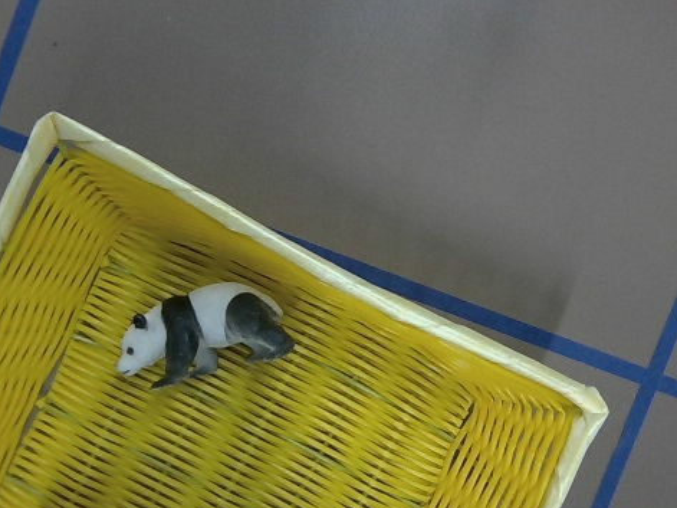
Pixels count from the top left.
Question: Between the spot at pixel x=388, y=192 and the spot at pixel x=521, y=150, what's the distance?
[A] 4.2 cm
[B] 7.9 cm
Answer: [B]

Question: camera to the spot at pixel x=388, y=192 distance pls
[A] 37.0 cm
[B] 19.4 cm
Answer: [A]

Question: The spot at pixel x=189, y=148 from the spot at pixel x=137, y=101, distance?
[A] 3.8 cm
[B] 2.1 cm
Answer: [A]

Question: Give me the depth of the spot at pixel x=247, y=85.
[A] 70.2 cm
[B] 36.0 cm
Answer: [B]

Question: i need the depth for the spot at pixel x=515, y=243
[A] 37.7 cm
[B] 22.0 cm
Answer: [A]

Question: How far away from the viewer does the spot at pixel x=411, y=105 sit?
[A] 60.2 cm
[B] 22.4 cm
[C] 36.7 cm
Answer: [C]

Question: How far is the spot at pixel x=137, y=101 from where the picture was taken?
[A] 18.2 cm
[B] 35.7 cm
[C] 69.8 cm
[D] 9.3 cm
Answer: [B]

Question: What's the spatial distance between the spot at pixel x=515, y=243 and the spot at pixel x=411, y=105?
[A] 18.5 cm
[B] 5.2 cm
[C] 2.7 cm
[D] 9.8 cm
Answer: [D]

